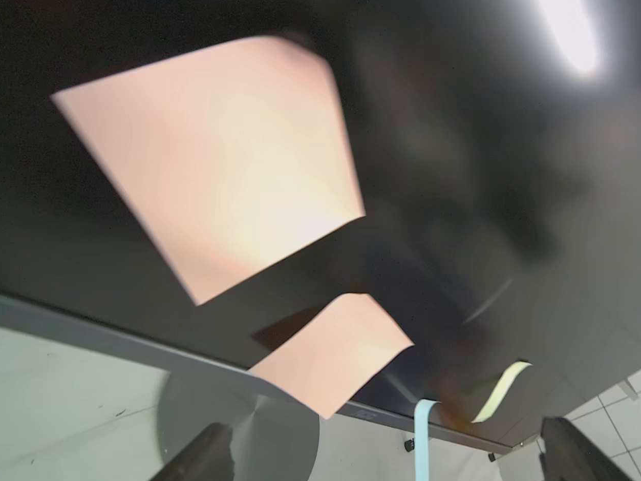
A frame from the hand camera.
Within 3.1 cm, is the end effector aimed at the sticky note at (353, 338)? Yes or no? No
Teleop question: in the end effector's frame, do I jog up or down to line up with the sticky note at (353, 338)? Down
